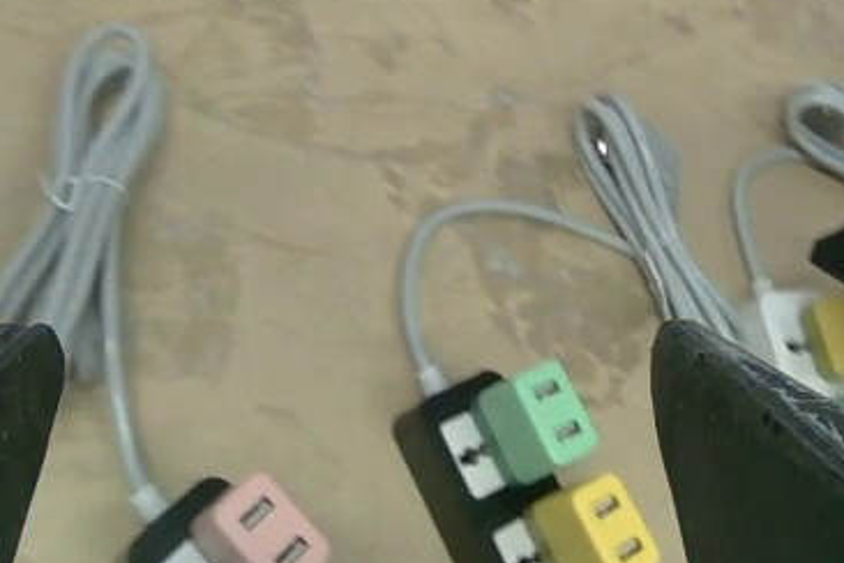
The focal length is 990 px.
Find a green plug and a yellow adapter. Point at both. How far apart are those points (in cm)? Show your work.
Green plug: pixel (533, 421), depth ≈ 39.2 cm
Yellow adapter: pixel (600, 550), depth ≈ 37.8 cm
Gap across the image ≈ 5.2 cm
Depth gap = 39.2 − 37.8 = 1.4 cm
Total distance = √(gap across the image² + depth gap²) = √(5.2² + 1.4²) = 5.4 cm
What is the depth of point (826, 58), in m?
0.69
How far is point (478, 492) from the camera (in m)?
0.42
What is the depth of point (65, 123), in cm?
42.9
